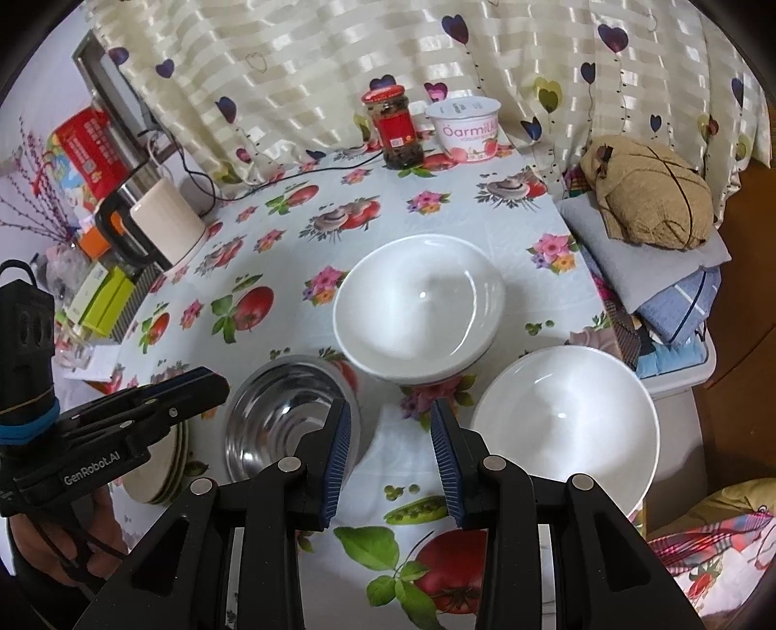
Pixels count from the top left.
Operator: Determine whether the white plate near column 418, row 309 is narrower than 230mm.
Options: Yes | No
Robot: Yes
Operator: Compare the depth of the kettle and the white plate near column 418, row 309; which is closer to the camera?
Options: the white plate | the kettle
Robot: the white plate
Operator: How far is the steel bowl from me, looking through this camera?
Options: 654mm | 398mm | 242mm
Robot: 242mm
